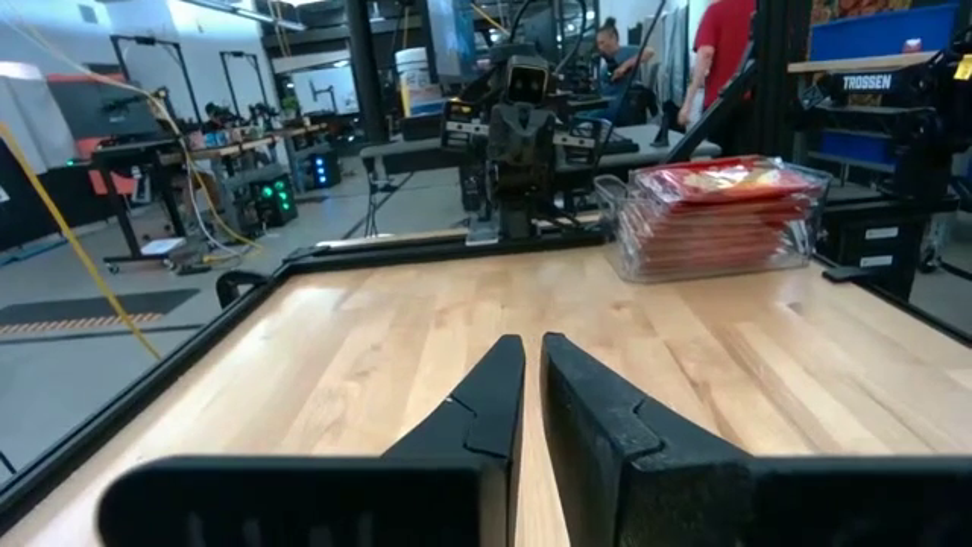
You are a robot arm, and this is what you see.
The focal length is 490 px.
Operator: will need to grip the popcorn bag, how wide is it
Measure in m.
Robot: 0.145m
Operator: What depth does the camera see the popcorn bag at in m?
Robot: 0.553m
